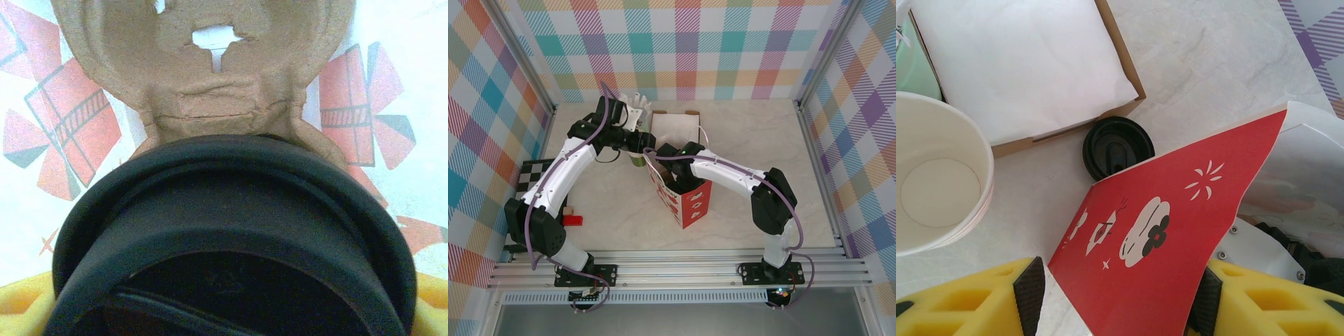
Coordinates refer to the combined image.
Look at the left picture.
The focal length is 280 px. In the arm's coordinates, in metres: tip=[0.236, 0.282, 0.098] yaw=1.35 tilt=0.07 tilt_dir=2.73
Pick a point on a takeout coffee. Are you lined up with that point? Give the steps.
Takeout coffee: pixel (230, 230)
Spot straight below the gripper: (225, 272)
Error right in the image ≈ 0.001 m
Error up in the image ≈ 0.037 m
Image right, in the arm's axes = (cos(yaw), sin(yaw)) = (cos(1.35), sin(1.35)) = (0.219, 0.976)
Image up, in the arm's axes = (-sin(yaw), cos(yaw)) = (-0.976, 0.219)
Move = error right · image right + error up · image up = 0.001 · (0.219, 0.976) + 0.037 · (-0.976, 0.219) = (-0.036, 0.009) m
Target = tip + move = (0.236, 0.282) + (-0.036, 0.009) = (0.200, 0.291) m
Distance to move = √((-0.036)² + 0.009²) = 0.037 m
Lined up (within 0.02 m)? 0.037 ≥ 0.02, so no
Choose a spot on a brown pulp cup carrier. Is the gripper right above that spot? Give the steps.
Brown pulp cup carrier: pixel (203, 70)
Spot straight below the gripper: (225, 272)
Error right in the image ≈ -0.008 m
Error up in the image ≈ 0.062 m
Image right, in the arm's axes = (cos(yaw), sin(yaw)) = (cos(1.35), sin(1.35)) = (0.219, 0.976)
Image up, in the arm's axes = (-sin(yaw), cos(yaw)) = (-0.976, 0.219)
Move = error right · image right + error up · image up = -0.008 · (0.219, 0.976) + 0.062 · (-0.976, 0.219) = (-0.062, 0.006) m
Target = tip + move = (0.236, 0.282) + (-0.062, 0.006) = (0.174, 0.288) m
Distance to move = √((-0.062)² + 0.006²) = 0.062 m
Lined up (within 0.02 m)? 0.062 ≥ 0.02, so no
